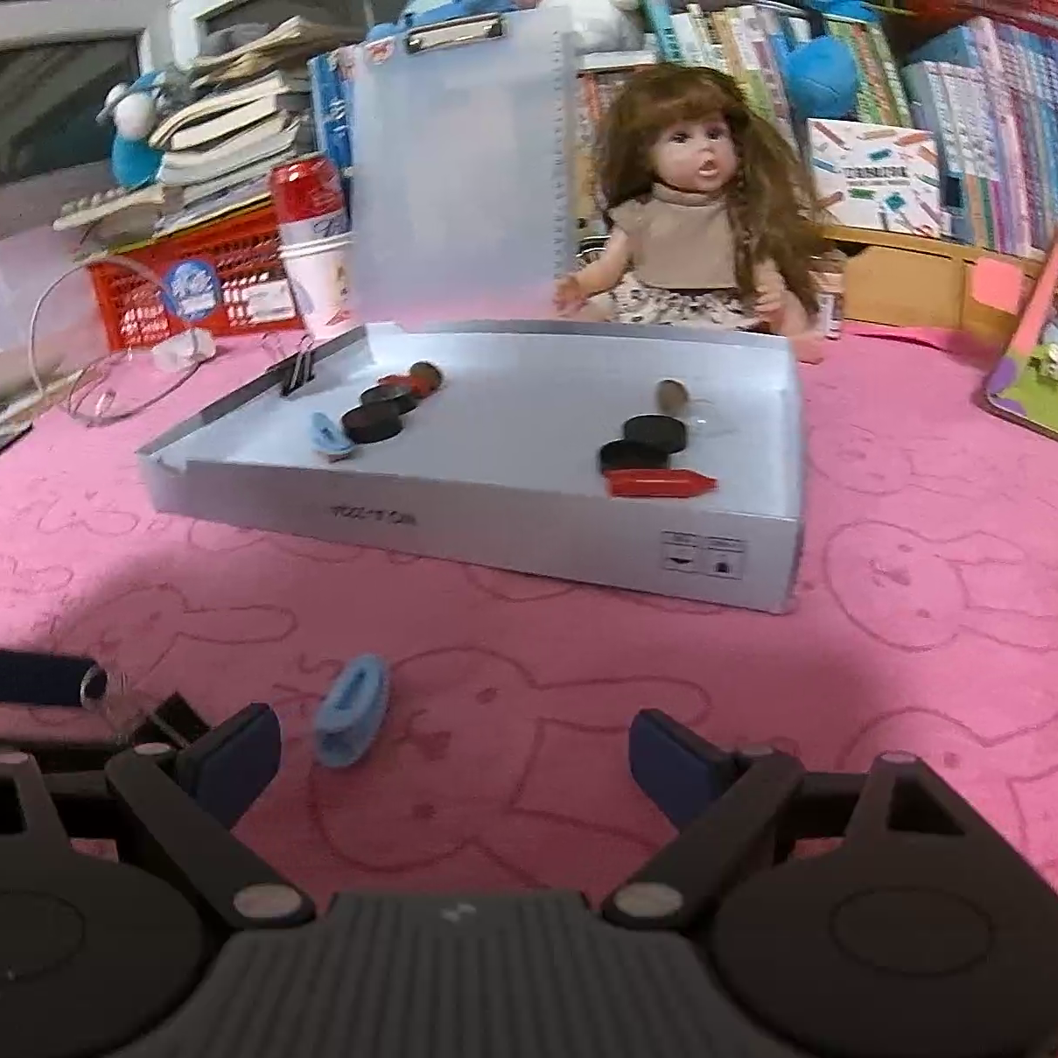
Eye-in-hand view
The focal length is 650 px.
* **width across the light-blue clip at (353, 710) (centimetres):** 2
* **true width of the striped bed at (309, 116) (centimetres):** Striped bed not visible.
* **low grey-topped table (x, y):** Can't see any low grey-topped table.
